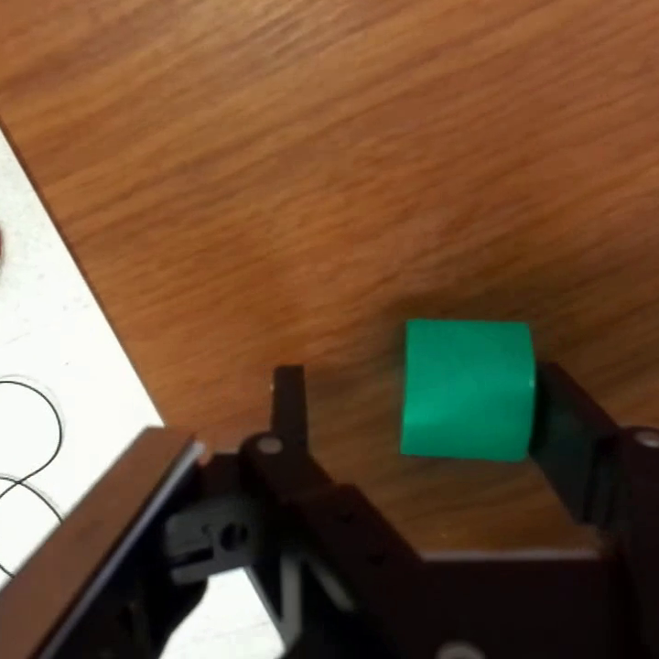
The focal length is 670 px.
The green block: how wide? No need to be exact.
29 millimeters

